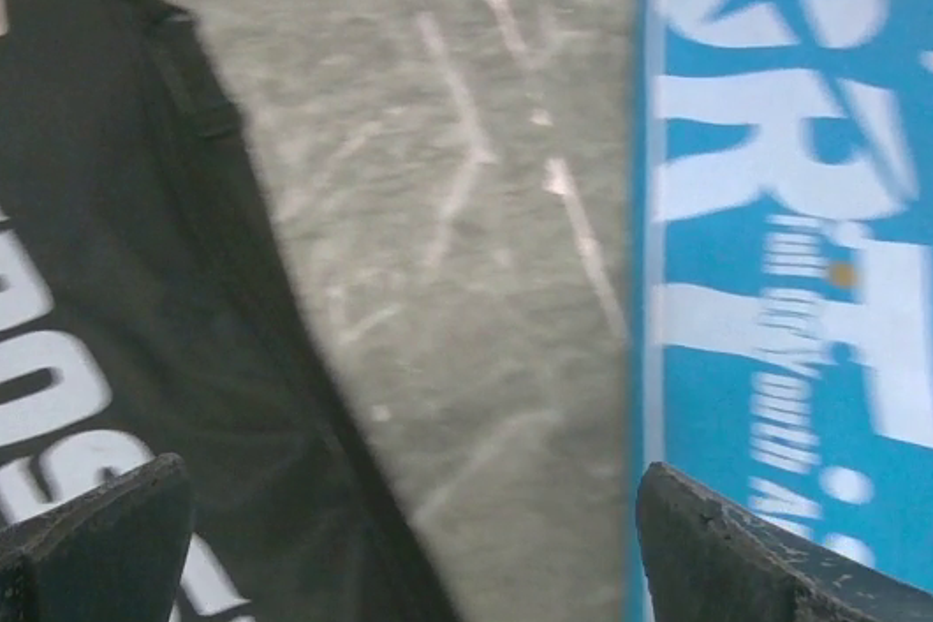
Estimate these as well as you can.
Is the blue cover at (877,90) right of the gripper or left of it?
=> Right
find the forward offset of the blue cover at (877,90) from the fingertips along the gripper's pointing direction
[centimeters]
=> 22.5 centimeters
